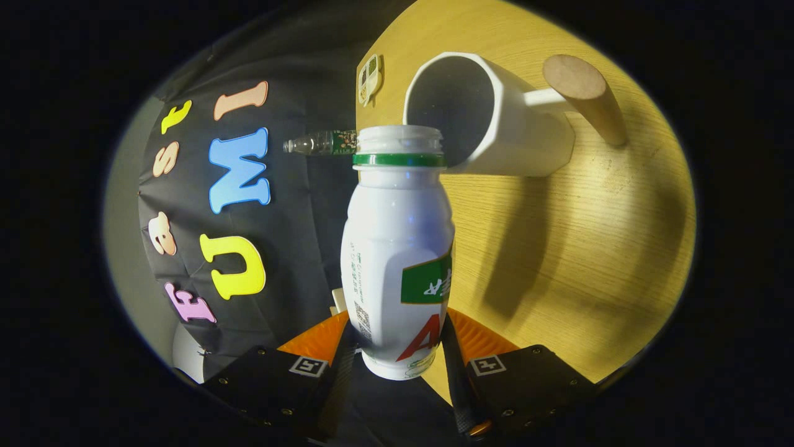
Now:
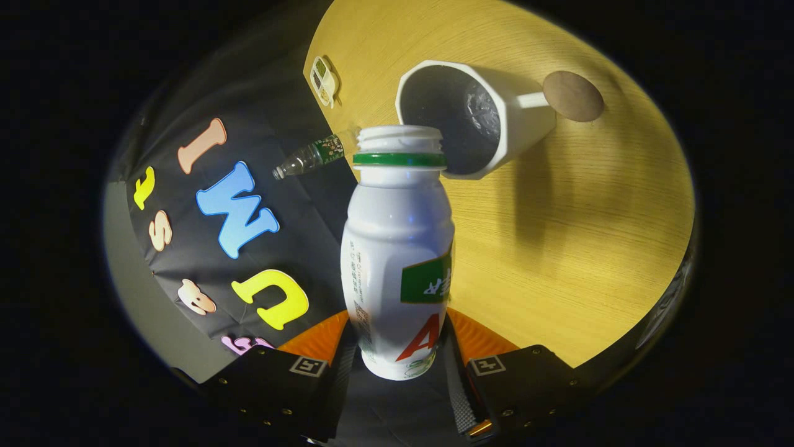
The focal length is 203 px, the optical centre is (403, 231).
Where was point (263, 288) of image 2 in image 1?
[227, 253]
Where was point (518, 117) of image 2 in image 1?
[518, 111]
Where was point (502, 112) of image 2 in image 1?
[497, 100]
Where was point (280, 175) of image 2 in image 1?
[289, 148]
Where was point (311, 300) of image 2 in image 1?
[268, 282]
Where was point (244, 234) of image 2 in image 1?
[235, 195]
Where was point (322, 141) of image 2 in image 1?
[341, 132]
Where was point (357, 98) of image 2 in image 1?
[390, 102]
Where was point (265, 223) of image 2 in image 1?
[258, 192]
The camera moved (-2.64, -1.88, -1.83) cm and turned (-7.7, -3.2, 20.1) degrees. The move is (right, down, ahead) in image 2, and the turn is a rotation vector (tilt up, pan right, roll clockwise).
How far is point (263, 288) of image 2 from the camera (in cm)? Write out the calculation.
In image 1: (227, 253)
Lens distortion: too large to triangulate
Estimated depth: about 67.5 cm
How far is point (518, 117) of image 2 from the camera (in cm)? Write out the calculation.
In image 1: (518, 111)
Lens distortion: too large to triangulate
Estimated depth: about 6.9 cm
